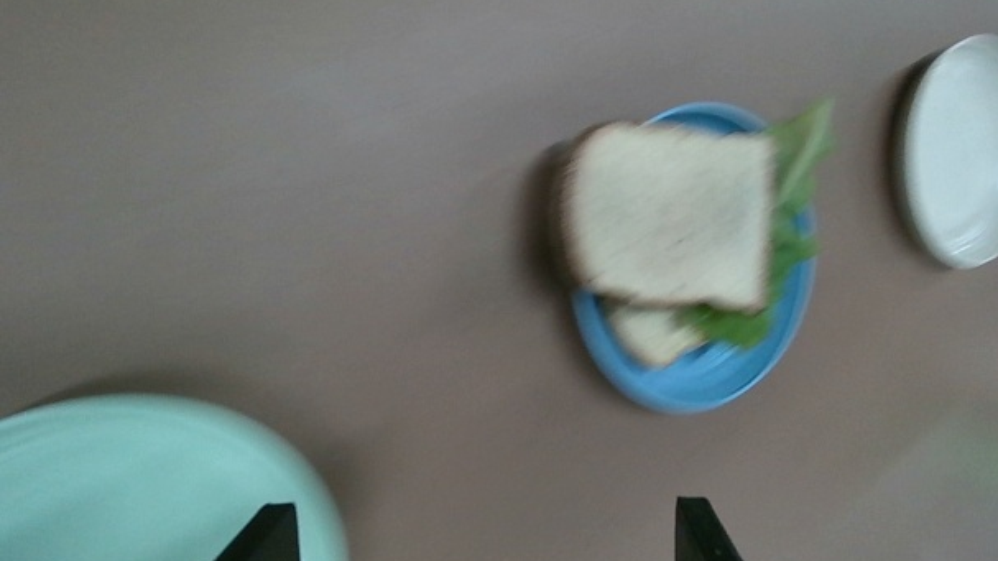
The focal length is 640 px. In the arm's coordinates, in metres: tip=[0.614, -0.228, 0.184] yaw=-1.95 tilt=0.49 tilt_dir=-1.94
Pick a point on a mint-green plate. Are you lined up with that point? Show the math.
Mint-green plate: pixel (125, 489)
Where the gripper would land: (339, 367)
Error right in the image ~ -0.099 m
Error up in the image ~ -0.041 m
Image right, in the arm's axes = (cos(yaw), sin(yaw)) = (cos(-1.95), sin(-1.95)) = (-0.370, -0.929)
Image up, in the arm's axes = (-sin(yaw), cos(yaw)) = (0.929, -0.370)
Move = error right * image right + error up * image up = -0.099 * (-0.370, -0.929) + (-0.041) * (0.929, -0.370) = (-0.001, 0.107) m
Target = tip + move = (0.614, -0.228) + (-0.001, 0.107) = (0.613, -0.121) m
Distance to move = sqrt((-0.001)**2 + 0.107**2) = 0.107 m
Lined up (within 0.02 m)? 0.107 >= 0.02, so no
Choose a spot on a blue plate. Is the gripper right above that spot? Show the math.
Blue plate: pixel (711, 374)
Where the gripper would land: (339, 367)
Error right in the image ~ 0.249 m
Error up in the image ~ -0.034 m
Image right, in the arm's axes = (cos(yaw), sin(yaw)) = (cos(-1.95), sin(-1.95)) = (-0.370, -0.929)
Image up, in the arm's axes = (-sin(yaw), cos(yaw)) = (0.929, -0.370)
Move = error right * image right + error up * image up = 0.249 * (-0.370, -0.929) + (-0.034) * (0.929, -0.370) = (-0.124, -0.219) m
Target = tip + move = (0.614, -0.228) + (-0.124, -0.219) = (0.490, -0.447) m
Distance to move = sqrt((-0.124)**2 + (-0.219)**2) = 0.252 m
Lined up (within 0.02 m)? 0.252 >= 0.02, so no
